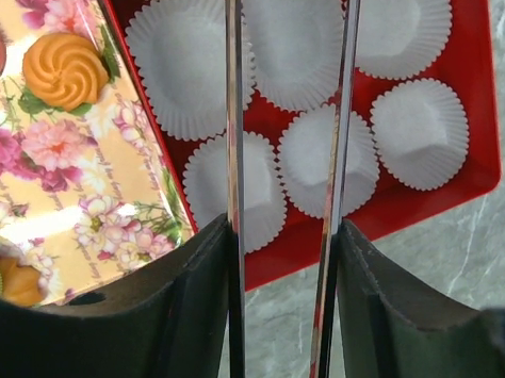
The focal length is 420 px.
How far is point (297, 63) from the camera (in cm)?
25.6
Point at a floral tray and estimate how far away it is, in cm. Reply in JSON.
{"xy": [71, 194], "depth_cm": 25.4}
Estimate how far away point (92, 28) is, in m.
0.230
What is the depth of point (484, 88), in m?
0.265
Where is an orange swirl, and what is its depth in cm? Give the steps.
Position in the image: (64, 71)
Edges: (52, 34), (76, 107)
Apparent size = sqrt((76 - 52)**2 + (107 - 34)**2) = 77 px
True size ~ 4.0 cm
Depth = focal length * true size / apparent size = 420 * 4.0 / 77 = 21.8 cm
